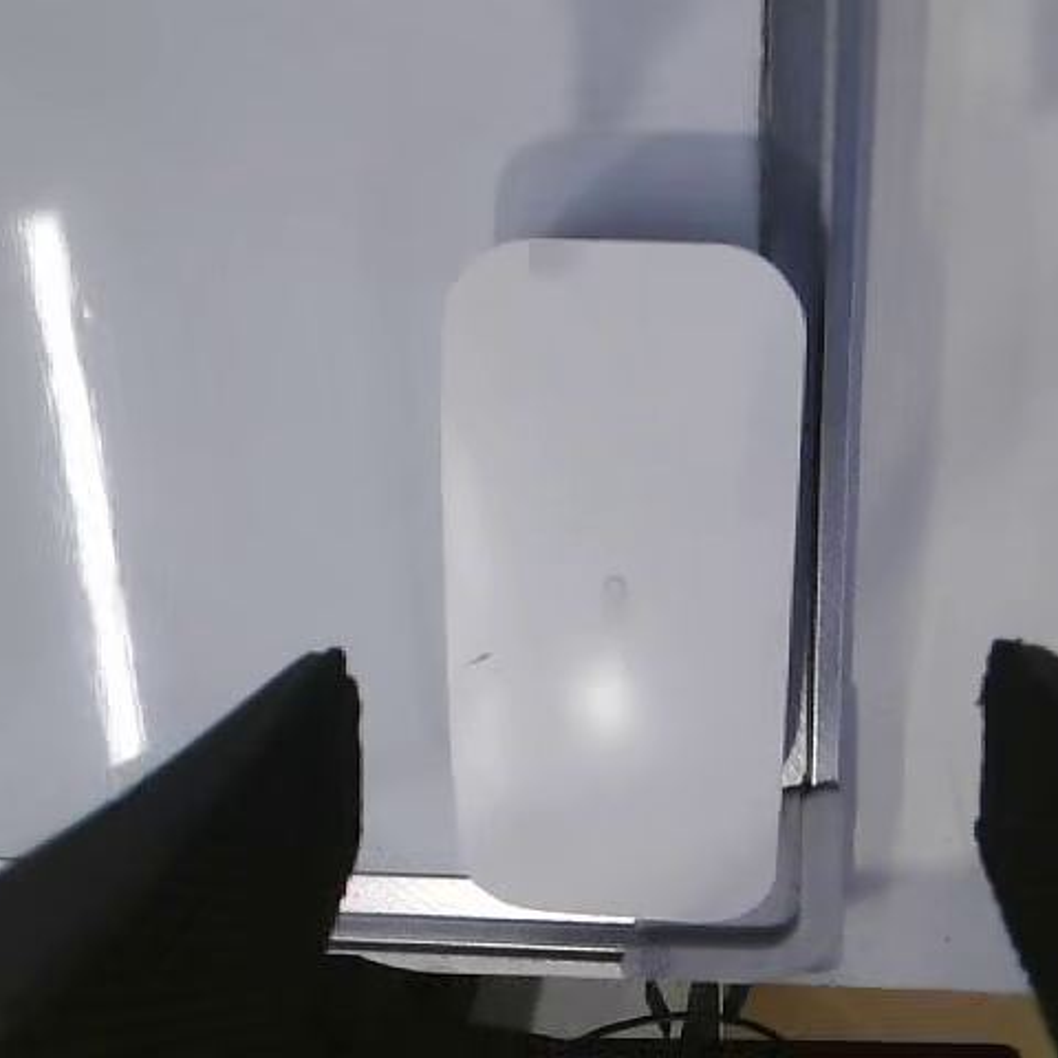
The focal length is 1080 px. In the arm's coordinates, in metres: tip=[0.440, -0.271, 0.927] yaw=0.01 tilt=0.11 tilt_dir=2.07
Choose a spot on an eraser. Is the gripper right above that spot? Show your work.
Eraser: at (622, 585)
Spot straight below the gripper: (678, 503)
Gap right in the image ≈ -0.010 m
Gap up in the image ≈ -0.015 m
Image right, in the arm's axes = (cos(yaw), sin(yaw)) = (cos(0.01), sin(0.01)) = (1.000, 0.010)
Image up, in the arm's axes = (-sin(yaw), cos(yaw)) = (-0.010, 1.000)
Move = gap right × image right + gap up × image up = -0.010 × (1.000, 0.010) + (-0.015) × (-0.010, 1.000) = (-0.010, -0.015) m
Target = tip + move = (0.440, -0.271) + (-0.010, -0.015) = (0.430, -0.286) m
Length of the move = √((-0.010)² + (-0.015)²) = 0.018 m
Lined up (within 0.02 m)? 0.018 < 0.02, so yes
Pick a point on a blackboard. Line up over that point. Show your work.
Blackboard: at (230, 439)
Spot straight below the gripper: (678, 503)
Gap right in the image ≈ -0.096 m
Gap up in the image ≈ -0.001 m
Image right, in the arm's axes = (cos(yaw), sin(yaw)) = (cos(0.01), sin(0.01)) = (1.000, 0.010)
Image up, in the arm's axes = (-sin(yaw), cos(yaw)) = (-0.010, 1.000)
Move = gap right × image right + gap up × image up = -0.096 × (1.000, 0.010) + (-0.001) × (-0.010, 1.000) = (-0.096, -0.002) m
Target = tip + move = (0.440, -0.271) + (-0.096, -0.002) = (0.344, -0.273) m
Length of the move = √((-0.096)² + (-0.002)²) = 0.096 m
Lined up before moving (within 0.02 m)? 0.096 ≥ 0.02, so no
